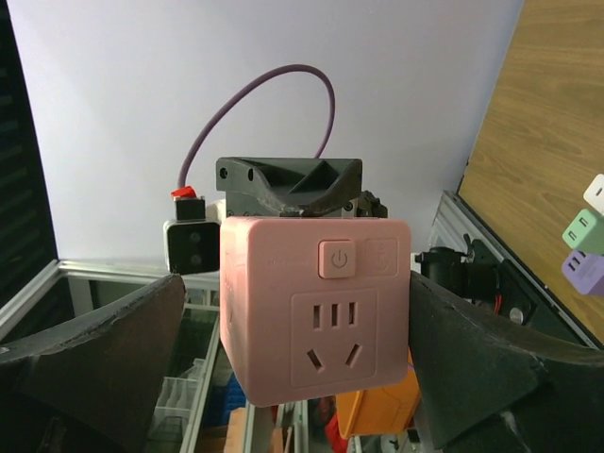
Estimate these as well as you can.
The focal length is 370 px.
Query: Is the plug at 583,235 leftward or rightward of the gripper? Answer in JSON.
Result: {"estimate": "right"}
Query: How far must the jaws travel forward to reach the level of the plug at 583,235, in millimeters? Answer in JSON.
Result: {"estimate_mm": 153}
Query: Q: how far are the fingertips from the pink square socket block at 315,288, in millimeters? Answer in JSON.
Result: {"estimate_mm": 27}
